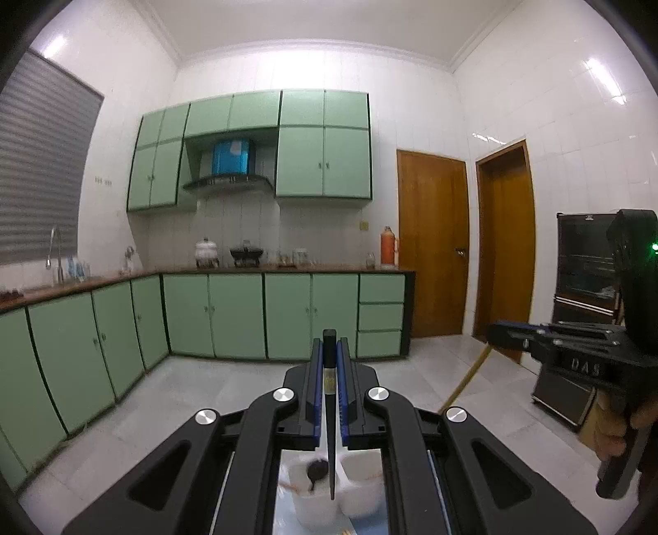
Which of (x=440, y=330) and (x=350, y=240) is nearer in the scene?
(x=350, y=240)

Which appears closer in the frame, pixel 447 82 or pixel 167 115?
pixel 167 115

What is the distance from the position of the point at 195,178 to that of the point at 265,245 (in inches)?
41.30

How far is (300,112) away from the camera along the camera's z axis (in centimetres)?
182.8

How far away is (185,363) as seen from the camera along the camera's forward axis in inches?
71.70

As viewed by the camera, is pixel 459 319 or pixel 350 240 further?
pixel 459 319

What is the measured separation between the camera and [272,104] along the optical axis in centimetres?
179.8

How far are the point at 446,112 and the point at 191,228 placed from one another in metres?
3.257

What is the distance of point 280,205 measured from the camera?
7.427ft

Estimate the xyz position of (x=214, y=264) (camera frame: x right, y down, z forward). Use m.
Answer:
(-1.023, -0.133, 2.089)

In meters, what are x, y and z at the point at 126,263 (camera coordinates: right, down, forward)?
(-1.925, -0.157, 1.821)

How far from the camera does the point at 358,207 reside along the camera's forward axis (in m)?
2.327

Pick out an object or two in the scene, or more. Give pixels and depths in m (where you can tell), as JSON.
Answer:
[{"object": "dark appliance", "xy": [584, 313]}, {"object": "white two-compartment utensil holder", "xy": [362, 490], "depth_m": 0.265}, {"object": "black chopstick", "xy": [330, 436]}, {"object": "black spoon", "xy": [318, 469], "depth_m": 0.305}]

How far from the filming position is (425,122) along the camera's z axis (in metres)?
2.351

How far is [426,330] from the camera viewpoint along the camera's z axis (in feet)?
8.635

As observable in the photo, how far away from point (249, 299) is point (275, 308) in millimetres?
217

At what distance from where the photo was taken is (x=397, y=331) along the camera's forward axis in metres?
2.020

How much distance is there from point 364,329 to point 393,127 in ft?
7.017
